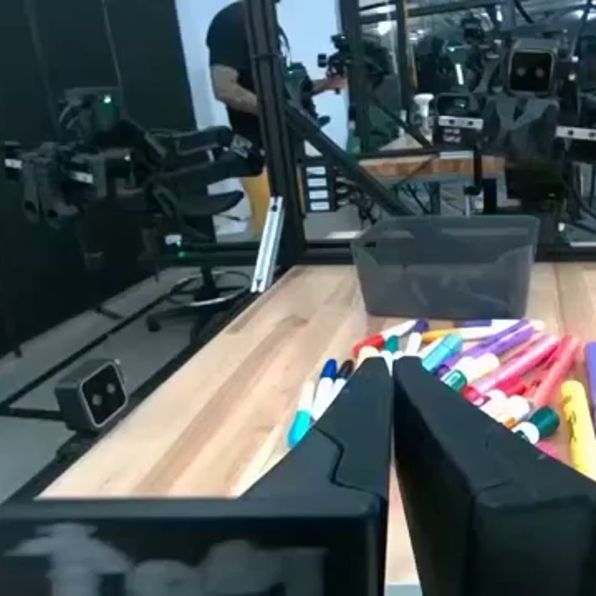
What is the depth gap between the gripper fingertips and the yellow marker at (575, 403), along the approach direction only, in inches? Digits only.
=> 9.6
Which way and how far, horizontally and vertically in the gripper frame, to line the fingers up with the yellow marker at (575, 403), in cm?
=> right: 15.6, then down: 15.8
